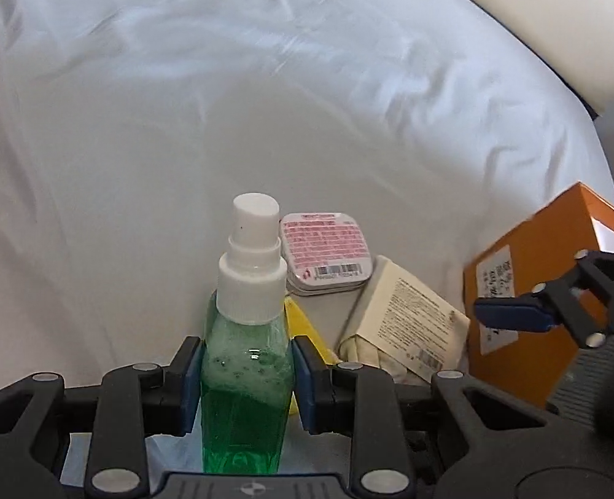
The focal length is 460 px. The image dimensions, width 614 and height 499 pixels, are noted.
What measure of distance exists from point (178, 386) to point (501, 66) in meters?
0.705

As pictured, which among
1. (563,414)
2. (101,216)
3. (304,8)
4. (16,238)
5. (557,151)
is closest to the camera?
(563,414)

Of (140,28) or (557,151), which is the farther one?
(557,151)

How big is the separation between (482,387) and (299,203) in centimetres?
21.7

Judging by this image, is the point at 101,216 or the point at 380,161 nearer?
the point at 101,216

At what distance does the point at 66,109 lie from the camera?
0.816 feet

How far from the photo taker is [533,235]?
0.900ft

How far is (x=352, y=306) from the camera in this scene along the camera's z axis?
0.275 meters

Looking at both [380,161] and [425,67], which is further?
[425,67]

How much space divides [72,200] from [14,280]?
0.057m

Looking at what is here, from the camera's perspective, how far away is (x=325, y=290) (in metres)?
0.262

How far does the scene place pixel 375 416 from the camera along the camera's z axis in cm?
8.2

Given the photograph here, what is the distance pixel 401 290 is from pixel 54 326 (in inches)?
7.38

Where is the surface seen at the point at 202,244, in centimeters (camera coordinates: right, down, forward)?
(-5.7, -0.3, 24.9)

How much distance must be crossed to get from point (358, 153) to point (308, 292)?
13.8 cm

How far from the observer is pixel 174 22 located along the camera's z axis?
33.8 centimetres

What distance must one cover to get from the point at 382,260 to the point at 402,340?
5.3 cm

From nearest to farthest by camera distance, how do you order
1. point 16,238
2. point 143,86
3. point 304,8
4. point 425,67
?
point 16,238, point 143,86, point 304,8, point 425,67

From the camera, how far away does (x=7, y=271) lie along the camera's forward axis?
18.7 centimetres

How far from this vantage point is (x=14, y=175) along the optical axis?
0.212 meters

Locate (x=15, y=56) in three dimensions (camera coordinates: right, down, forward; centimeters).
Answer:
(-19.9, -13.5, 24.9)

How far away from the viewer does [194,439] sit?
190 millimetres

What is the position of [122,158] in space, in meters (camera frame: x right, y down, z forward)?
(-0.108, -0.054, 0.251)
